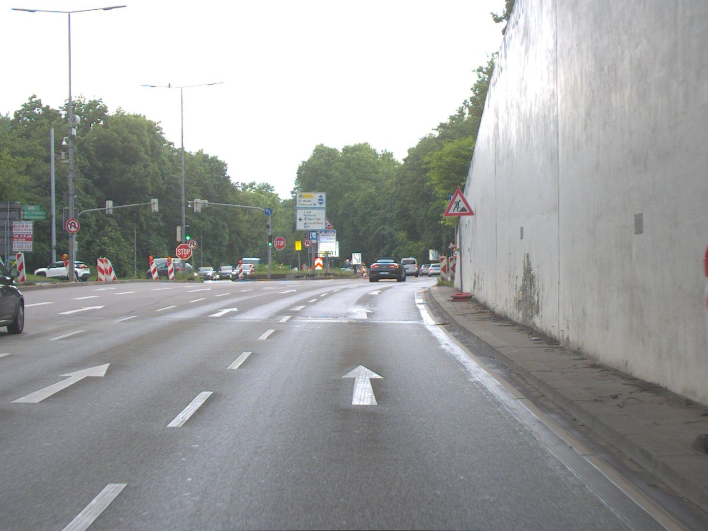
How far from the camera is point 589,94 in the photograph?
19.9m

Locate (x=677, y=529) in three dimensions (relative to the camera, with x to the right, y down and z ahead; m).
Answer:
(1.74, 1.41, 8.20)

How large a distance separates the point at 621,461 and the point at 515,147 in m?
19.9

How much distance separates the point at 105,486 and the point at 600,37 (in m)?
11.6

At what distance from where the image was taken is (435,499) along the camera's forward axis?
9023 mm

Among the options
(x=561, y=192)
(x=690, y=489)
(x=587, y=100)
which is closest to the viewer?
(x=690, y=489)

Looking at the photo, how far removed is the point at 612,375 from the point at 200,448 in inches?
264

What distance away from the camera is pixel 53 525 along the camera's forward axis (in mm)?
7938

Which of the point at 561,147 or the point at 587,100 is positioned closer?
the point at 587,100

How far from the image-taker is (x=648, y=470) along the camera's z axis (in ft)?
33.9

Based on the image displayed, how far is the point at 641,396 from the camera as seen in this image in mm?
14045

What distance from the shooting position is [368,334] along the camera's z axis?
2542 centimetres

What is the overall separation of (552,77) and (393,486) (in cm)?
1501

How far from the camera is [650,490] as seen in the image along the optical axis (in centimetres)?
971

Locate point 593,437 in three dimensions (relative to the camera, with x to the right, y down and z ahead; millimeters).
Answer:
(1894, 1353, 12013)

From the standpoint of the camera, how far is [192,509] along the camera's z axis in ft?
28.3

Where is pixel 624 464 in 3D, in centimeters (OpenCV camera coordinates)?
(189, 138, 1063)

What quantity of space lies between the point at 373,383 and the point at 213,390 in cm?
195

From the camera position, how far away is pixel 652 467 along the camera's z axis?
10.3m

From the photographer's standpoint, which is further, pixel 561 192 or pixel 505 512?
pixel 561 192

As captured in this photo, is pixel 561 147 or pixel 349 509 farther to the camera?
pixel 561 147

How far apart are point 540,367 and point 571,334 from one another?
12.9 feet

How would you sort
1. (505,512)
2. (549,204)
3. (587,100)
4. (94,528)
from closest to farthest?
1. (94,528)
2. (505,512)
3. (587,100)
4. (549,204)
